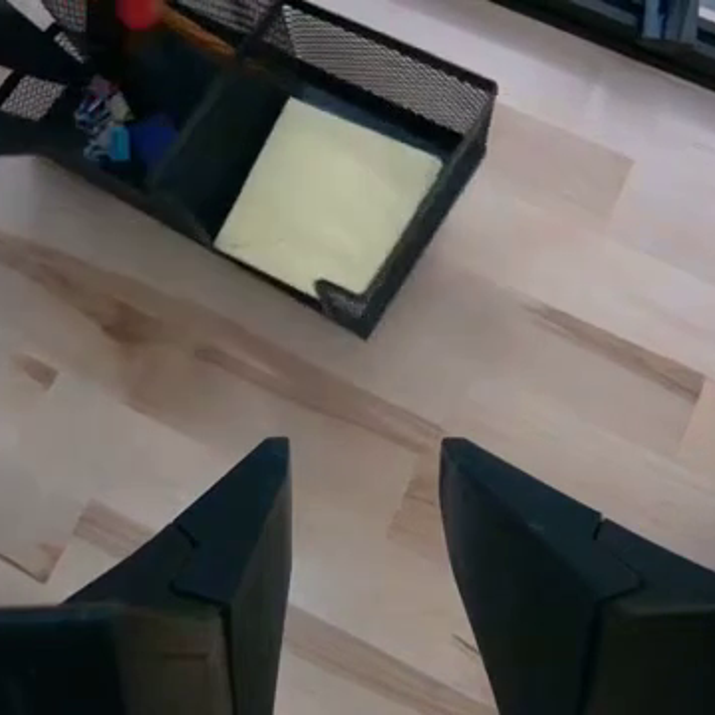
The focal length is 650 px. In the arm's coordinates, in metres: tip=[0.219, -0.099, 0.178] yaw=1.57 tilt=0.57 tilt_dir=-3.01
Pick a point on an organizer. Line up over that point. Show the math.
Organizer: at (310, 58)
Going straight down, the gripper lands at: (376, 478)
Gap right in the image ≈ -0.029 m
Gap up in the image ≈ 0.198 m
Image right, in the arm's axes = (cos(yaw), sin(yaw)) = (cos(1.57), sin(1.57)) = (0.001, 1.000)
Image up, in the arm's axes = (-sin(yaw), cos(yaw)) = (-1.000, 0.001)
Move = gap right × image right + gap up × image up = -0.029 × (0.001, 1.000) + 0.198 × (-1.000, 0.001) = (-0.198, -0.029) m
Target = tip + move = (0.219, -0.099) + (-0.198, -0.029) = (0.021, -0.128) m
Distance to move = √((-0.198)² + (-0.029)²) = 0.200 m
Lined up already (within 0.02 m)? 0.200 ≥ 0.02, so no
